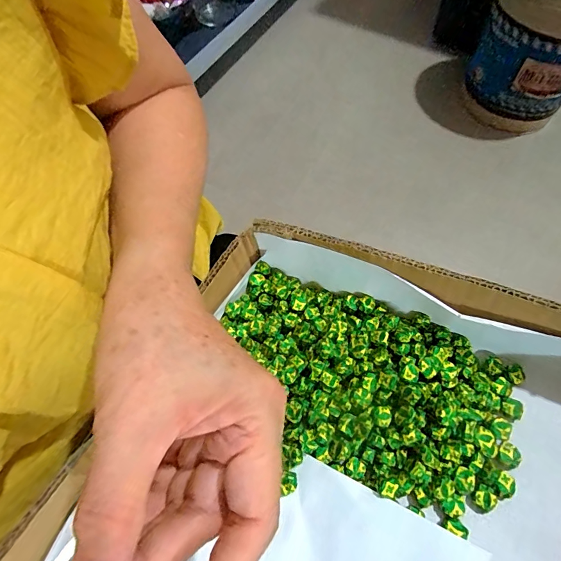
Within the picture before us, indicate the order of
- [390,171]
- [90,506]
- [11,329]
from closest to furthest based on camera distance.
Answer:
[90,506]
[11,329]
[390,171]

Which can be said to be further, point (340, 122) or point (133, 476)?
point (340, 122)

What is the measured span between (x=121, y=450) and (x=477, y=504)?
0.624 feet

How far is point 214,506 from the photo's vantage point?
0.154 m

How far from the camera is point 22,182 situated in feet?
0.491

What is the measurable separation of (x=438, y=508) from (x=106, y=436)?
18.1 cm

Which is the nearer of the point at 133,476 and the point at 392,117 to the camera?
the point at 133,476

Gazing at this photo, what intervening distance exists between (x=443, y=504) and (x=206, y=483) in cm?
14.0

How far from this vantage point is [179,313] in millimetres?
161

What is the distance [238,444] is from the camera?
0.484ft

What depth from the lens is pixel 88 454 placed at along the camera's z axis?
225 millimetres

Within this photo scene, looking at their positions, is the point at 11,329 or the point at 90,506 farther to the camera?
the point at 11,329

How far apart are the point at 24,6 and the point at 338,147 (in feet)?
2.650

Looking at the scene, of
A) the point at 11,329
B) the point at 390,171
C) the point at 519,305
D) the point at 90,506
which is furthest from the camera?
the point at 390,171

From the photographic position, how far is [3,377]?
0.163 meters

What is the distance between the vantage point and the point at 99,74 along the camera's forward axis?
0.626ft

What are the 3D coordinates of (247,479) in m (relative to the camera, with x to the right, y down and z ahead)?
(-0.011, 0.071, 0.145)

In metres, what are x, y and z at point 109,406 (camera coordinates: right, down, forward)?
(-0.058, 0.043, 0.141)

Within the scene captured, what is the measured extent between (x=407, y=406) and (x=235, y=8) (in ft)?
3.512

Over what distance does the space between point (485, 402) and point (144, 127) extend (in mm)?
281

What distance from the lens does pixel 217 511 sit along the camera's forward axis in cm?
15.3

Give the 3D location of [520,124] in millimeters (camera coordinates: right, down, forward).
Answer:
(563, -367, 800)

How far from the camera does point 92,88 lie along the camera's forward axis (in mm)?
201
